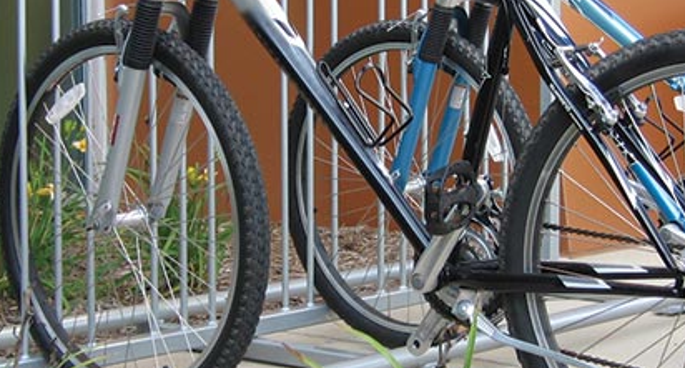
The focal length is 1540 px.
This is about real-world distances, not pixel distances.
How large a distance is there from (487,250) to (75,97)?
0.82m

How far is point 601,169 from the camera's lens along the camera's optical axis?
2664 millimetres

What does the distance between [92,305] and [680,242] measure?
3.86 ft

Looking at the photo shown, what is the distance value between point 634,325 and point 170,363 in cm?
128

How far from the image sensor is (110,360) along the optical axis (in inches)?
121

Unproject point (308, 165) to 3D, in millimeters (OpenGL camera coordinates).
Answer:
(-74, 40, -3364)

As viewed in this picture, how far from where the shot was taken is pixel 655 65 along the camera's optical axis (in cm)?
228

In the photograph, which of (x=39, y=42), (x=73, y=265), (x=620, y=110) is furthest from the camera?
(x=39, y=42)

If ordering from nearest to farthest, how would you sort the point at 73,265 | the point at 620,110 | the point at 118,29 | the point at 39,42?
the point at 620,110 < the point at 118,29 < the point at 73,265 < the point at 39,42

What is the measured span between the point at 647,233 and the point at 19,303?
57.1 inches

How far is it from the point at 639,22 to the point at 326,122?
2.63 m

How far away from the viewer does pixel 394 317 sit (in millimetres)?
3754

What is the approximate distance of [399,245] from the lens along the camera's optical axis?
3935 millimetres

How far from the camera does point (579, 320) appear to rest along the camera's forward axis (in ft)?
9.90

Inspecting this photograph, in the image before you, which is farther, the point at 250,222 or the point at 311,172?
the point at 311,172

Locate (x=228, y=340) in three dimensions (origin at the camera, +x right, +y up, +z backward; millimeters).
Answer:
(-194, -267, -2643)

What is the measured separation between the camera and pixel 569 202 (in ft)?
14.2

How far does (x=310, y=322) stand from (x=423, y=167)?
0.49 m

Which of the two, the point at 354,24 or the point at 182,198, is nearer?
the point at 182,198

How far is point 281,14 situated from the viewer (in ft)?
9.03

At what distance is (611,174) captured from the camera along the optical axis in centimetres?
237

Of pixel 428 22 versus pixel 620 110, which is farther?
pixel 428 22

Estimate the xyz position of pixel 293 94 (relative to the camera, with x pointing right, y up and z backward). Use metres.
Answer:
(-0.16, 0.29, -4.91)
